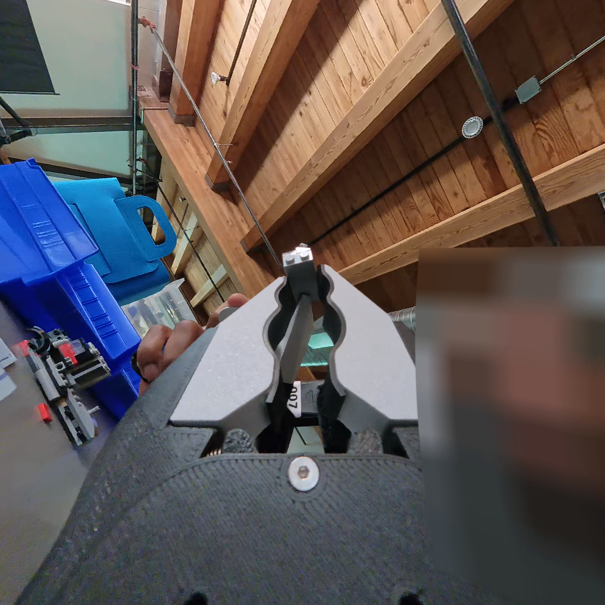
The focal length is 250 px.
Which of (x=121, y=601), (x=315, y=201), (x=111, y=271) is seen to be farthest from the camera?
(x=315, y=201)

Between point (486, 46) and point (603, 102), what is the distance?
784mm

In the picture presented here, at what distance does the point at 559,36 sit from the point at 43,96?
5569 mm

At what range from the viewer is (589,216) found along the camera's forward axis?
167.4 centimetres

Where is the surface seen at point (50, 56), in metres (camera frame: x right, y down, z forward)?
(-3.113, -3.043, 3.137)

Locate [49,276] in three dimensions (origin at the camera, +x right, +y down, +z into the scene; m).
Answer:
(-0.284, -0.029, 0.286)

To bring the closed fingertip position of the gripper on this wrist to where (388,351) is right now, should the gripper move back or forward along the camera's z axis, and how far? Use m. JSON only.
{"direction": "back", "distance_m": 0.069}

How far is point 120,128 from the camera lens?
438.3cm

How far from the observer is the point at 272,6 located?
2262 millimetres

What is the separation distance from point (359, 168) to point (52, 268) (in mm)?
2864

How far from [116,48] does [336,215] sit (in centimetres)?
377.4

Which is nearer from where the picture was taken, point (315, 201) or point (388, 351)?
point (388, 351)

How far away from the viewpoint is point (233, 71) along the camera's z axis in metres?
3.268

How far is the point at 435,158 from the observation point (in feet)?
6.977

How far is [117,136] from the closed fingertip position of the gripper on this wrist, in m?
6.365

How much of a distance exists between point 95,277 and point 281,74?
10.923ft

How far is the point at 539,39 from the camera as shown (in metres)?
1.521

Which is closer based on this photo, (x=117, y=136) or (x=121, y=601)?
(x=121, y=601)

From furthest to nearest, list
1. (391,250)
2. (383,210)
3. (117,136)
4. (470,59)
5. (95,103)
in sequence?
(117,136) → (95,103) → (383,210) → (391,250) → (470,59)

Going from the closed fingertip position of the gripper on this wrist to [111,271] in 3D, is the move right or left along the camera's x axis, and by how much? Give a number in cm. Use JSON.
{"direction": "left", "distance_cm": 49.0}

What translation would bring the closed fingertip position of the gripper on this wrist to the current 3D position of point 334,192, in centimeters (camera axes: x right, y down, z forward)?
(37.6, -128.3, 283.3)

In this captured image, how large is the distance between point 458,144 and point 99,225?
2.439 meters

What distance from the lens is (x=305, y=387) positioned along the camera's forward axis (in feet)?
0.893

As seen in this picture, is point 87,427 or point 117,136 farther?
point 117,136

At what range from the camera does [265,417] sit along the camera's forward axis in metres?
0.073

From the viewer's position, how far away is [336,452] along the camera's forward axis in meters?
0.221

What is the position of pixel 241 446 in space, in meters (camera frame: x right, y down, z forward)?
(-0.014, 0.033, 0.058)
